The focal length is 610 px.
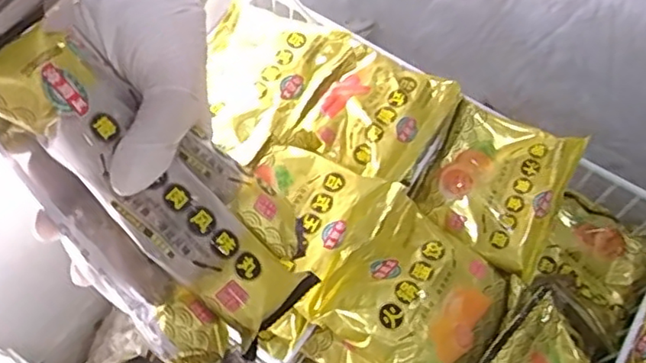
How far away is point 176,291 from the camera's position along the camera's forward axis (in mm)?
295

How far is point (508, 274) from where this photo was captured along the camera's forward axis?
1.497 ft

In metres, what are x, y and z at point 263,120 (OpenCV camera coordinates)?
(-0.047, -0.048, 0.479)

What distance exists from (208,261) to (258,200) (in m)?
0.045

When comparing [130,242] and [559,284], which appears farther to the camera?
[559,284]

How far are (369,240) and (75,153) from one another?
0.228 metres

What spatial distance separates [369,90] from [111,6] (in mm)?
241

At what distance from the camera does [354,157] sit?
0.478 m

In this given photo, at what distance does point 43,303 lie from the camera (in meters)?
0.524

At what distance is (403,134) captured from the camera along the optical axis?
0.479m

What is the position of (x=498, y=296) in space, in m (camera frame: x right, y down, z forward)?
(0.128, 0.084, 0.446)

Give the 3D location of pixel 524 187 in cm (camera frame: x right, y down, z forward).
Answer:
(15.4, 0.4, 46.2)

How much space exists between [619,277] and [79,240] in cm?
39.9

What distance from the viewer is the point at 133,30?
29.9cm

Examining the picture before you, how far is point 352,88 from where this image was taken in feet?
1.630

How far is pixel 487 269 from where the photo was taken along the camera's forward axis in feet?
1.465

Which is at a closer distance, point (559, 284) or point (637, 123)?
point (559, 284)

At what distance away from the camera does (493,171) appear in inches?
18.73

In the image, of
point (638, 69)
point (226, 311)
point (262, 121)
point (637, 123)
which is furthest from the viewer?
point (637, 123)

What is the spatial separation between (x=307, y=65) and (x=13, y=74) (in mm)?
275

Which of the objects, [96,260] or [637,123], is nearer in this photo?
[96,260]

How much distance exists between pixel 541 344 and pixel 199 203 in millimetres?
276

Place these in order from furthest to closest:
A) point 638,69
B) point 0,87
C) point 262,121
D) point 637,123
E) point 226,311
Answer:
point 637,123 > point 638,69 > point 262,121 > point 226,311 > point 0,87
